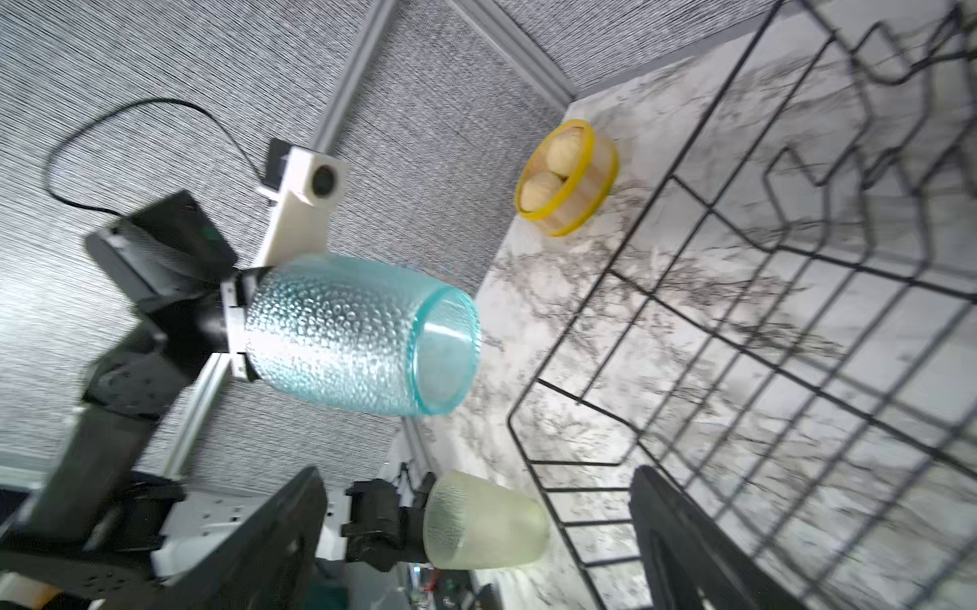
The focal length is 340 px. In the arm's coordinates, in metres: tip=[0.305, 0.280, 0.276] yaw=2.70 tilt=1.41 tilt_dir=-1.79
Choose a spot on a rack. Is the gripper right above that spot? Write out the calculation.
Rack: pixel (839, 244)
Spot straight below the gripper: (827, 592)
Error right in the image ≈ 0.130 m
Error up in the image ≈ 0.177 m
Image right, in the arm's axes = (cos(yaw), sin(yaw)) = (cos(2.70), sin(2.70)) = (-0.904, 0.427)
Image up, in the arm's axes = (-sin(yaw), cos(yaw)) = (-0.427, -0.904)
Move = error right * image right + error up * image up = 0.130 * (-0.904, 0.427) + 0.177 * (-0.427, -0.904) = (-0.193, -0.104) m
Goal = tip + move = (0.305, 0.280) + (-0.193, -0.104) = (0.112, 0.176) m
Distance to move = sqrt((-0.193)^2 + (-0.104)^2) = 0.219 m
Lined up (within 0.02 m)? 0.219 >= 0.02, so no
